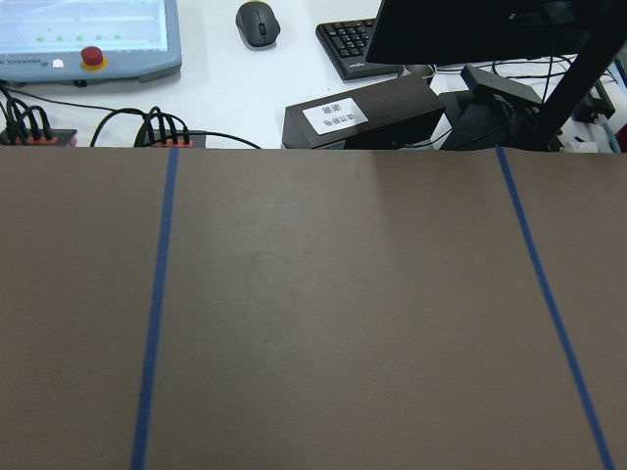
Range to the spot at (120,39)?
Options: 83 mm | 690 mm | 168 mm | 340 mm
690 mm
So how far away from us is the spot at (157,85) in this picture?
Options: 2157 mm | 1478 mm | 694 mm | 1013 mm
694 mm
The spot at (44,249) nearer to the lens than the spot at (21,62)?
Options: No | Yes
Yes
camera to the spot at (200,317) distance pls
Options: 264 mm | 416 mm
416 mm
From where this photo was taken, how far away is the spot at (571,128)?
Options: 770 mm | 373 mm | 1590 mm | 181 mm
770 mm
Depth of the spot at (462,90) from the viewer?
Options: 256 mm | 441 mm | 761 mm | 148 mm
761 mm
